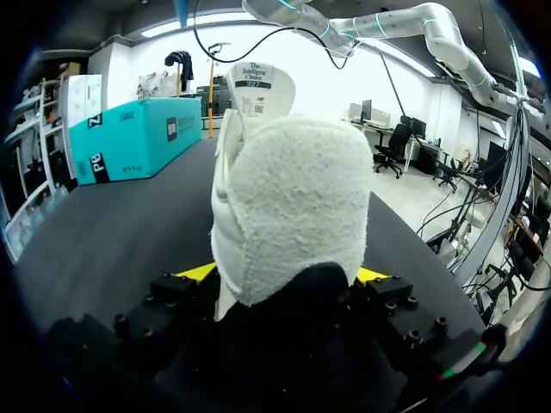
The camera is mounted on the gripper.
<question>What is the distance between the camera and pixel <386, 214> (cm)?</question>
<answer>About 22.8 centimetres</answer>
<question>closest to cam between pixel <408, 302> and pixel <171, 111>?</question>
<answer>Pixel <408, 302></answer>
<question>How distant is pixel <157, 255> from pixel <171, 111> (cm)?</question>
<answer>About 36.5 centimetres</answer>
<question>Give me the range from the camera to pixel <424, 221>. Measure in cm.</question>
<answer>About 155.7 centimetres</answer>
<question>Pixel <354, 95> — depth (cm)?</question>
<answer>About 283.4 centimetres</answer>
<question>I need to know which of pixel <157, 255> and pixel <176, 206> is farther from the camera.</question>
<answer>Pixel <176, 206></answer>
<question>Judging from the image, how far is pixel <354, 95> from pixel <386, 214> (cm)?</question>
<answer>About 356.1 centimetres</answer>
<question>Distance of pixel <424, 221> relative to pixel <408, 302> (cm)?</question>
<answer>About 218.9 centimetres</answer>
